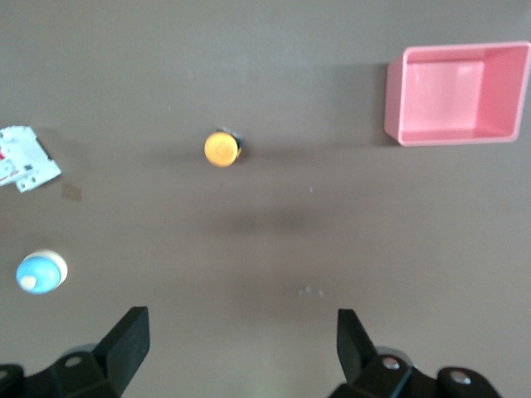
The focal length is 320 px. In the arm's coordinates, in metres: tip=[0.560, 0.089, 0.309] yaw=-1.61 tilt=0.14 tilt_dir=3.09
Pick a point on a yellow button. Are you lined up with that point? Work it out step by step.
Yellow button: pixel (221, 148)
Spot straight below the gripper: (258, 186)
Gap right in the image ≈ -0.040 m
Gap up in the image ≈ 0.063 m
Image right, in the arm's axes = (cos(yaw), sin(yaw)) = (cos(-1.61), sin(-1.61)) = (-0.039, -0.999)
Image up, in the arm's axes = (-sin(yaw), cos(yaw)) = (0.999, -0.039)
Move = gap right · image right + gap up · image up = -0.040 · (-0.039, -0.999) + 0.063 · (0.999, -0.039) = (0.064, 0.038) m
New position = tip + move = (0.560, 0.089) + (0.064, 0.038) = (0.624, 0.127) m
Length of the move = √(0.064² + 0.038²) = 0.074 m
Lined up (within 0.02 m)? 0.074 ≥ 0.02, so no
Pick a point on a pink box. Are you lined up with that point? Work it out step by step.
Pink box: pixel (458, 94)
Spot straight below the gripper: (258, 186)
Gap right in the image ≈ 0.276 m
Gap up in the image ≈ 0.125 m
Image right, in the arm's axes = (cos(yaw), sin(yaw)) = (cos(-1.61), sin(-1.61)) = (-0.039, -0.999)
Image up, in the arm's axes = (-sin(yaw), cos(yaw)) = (0.999, -0.039)
Move = gap right · image right + gap up · image up = 0.276 · (-0.039, -0.999) + 0.125 · (0.999, -0.039) = (0.114, -0.281) m
New position = tip + move = (0.560, 0.089) + (0.114, -0.281) = (0.674, -0.192) m
Length of the move = √(0.114² + (-0.281)²) = 0.303 m
Lined up (within 0.02 m)? 0.303 ≥ 0.02, so no
